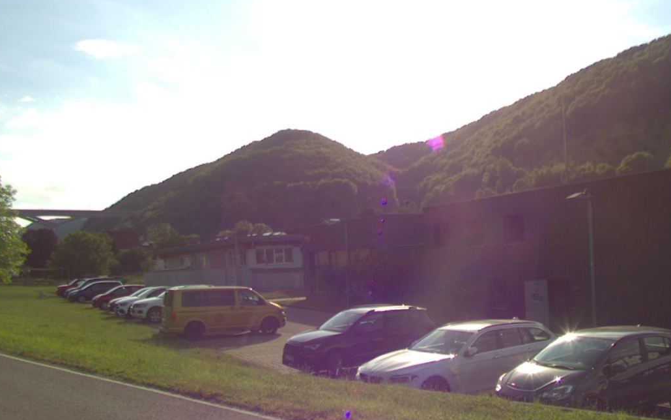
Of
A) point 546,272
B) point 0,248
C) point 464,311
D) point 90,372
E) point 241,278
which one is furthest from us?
point 241,278

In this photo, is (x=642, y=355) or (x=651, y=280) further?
(x=651, y=280)

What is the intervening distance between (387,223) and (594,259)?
54.1 ft

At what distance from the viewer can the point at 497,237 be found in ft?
93.2

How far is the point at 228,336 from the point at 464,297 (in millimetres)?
10462

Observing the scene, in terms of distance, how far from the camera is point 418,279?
33.6m

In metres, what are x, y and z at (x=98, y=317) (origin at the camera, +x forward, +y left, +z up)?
(36.74, 13.18, -5.88)

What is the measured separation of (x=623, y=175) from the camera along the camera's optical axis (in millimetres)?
22693

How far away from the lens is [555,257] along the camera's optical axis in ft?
83.8

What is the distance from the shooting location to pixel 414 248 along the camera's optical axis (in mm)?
33830

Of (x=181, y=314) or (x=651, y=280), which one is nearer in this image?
(x=651, y=280)

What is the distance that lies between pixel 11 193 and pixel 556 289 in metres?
29.3

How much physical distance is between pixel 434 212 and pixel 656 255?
40.9 ft

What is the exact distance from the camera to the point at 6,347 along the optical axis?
12981 millimetres

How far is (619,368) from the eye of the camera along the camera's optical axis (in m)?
9.86

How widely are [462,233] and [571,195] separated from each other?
6699 mm

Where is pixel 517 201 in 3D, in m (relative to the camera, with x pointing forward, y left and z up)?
(27.23, -7.75, 0.33)

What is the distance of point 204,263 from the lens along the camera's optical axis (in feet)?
243

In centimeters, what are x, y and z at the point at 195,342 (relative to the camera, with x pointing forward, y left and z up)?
(2431, 522, -483)

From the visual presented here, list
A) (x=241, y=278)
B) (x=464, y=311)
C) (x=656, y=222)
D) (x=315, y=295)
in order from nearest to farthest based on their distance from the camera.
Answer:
(x=656, y=222) < (x=464, y=311) < (x=315, y=295) < (x=241, y=278)

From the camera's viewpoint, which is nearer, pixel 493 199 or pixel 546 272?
pixel 546 272

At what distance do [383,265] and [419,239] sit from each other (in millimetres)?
4875

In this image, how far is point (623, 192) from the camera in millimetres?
22718
